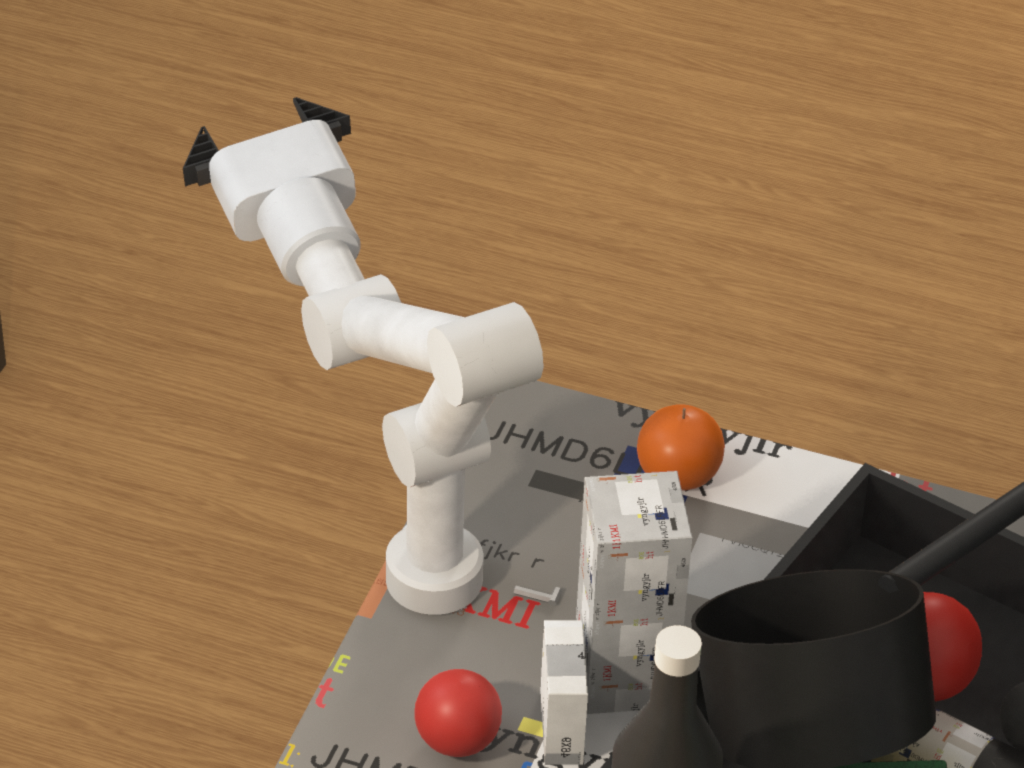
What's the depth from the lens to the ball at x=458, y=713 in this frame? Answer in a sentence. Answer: The distance between the lens and the ball at x=458, y=713 is 7.5ft.
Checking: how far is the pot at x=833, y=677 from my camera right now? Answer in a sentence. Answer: The camera's distance to the pot at x=833, y=677 comes out to 7.1ft.
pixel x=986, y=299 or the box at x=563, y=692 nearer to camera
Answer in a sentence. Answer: Of pixel x=986, y=299 and the box at x=563, y=692, the lower depth value goes to the box at x=563, y=692.
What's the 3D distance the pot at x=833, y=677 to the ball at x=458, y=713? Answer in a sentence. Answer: The vector from the pot at x=833, y=677 to the ball at x=458, y=713 has a length of 1.0ft.
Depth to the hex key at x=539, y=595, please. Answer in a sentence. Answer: Looking through the camera, the hex key at x=539, y=595 is about 8.1ft away.
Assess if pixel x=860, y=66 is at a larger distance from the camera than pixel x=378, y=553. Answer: yes
